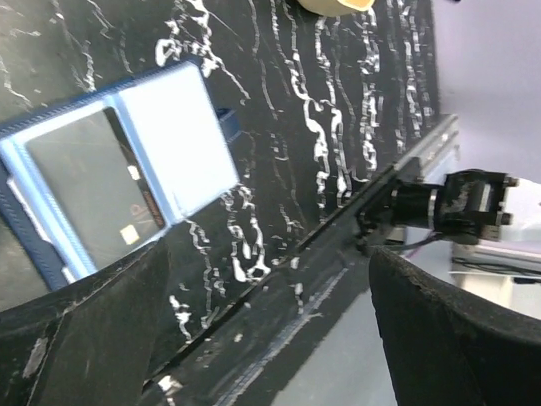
Relative to the camera, the surface at (273,326) sits at a depth of 38.5 centimetres.
The distance from the camera to the surface at (362,292) is 51.7 centimetres.
The distance between the lens and the surface at (360,306) is 51.8 centimetres.
Of the surface at (18,29) and the surface at (342,162), the camera is closer to the surface at (18,29).
When the surface at (231,16) and the surface at (285,396) are compared by distance to the camera, the closer is the surface at (231,16).
The direct distance between the surface at (18,29) and the surface at (273,326) works out to 31.1 centimetres.
The surface at (285,396) lies at a distance from the surface at (231,16) of about 36.7 centimetres.
From the surface at (362,292) to the surface at (342,162) it is 18.1 centimetres.
